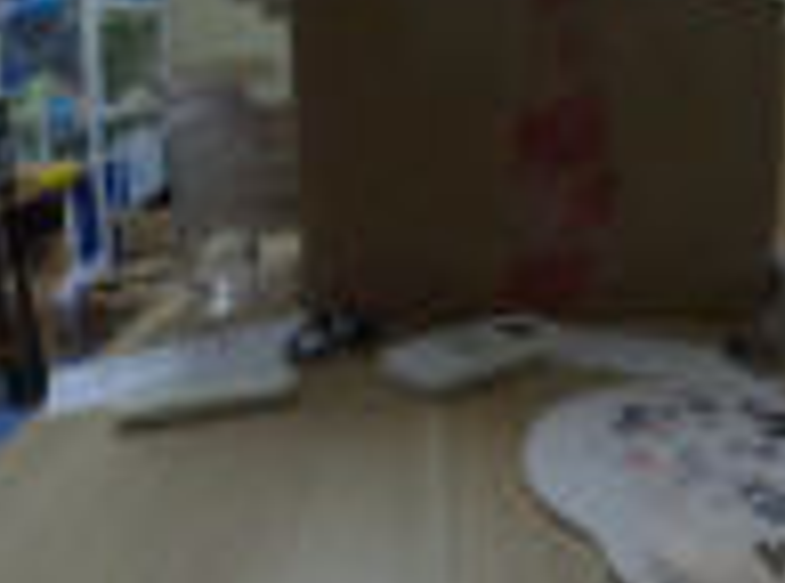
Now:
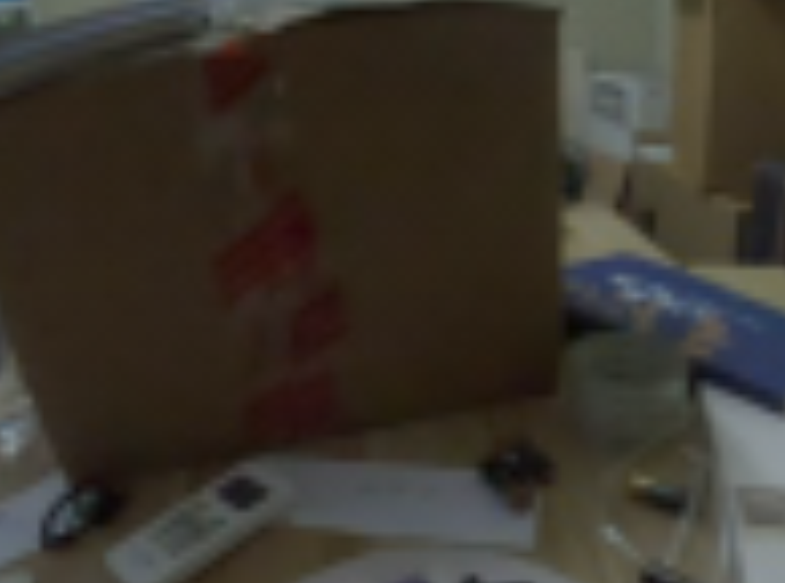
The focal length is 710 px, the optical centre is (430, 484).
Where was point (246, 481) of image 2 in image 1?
[514, 325]
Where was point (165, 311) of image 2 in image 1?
[460, 162]
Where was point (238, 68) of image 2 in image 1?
out of view
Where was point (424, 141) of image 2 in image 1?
[693, 72]
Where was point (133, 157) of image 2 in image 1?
[461, 22]
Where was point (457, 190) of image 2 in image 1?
[712, 117]
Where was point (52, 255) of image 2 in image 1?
[367, 86]
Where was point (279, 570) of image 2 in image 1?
[563, 387]
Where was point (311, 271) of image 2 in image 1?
[592, 156]
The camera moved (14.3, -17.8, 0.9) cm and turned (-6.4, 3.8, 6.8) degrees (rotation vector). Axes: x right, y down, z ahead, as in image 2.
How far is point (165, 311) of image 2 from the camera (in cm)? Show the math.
Same point in image 1: (460, 162)
Lens distortion: too large to triangulate
Estimated depth ≈ 45.9 cm
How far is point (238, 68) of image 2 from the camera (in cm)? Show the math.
Same point in image 1: out of view, so can't triangulate
Estimated depth ≈ 37.6 cm
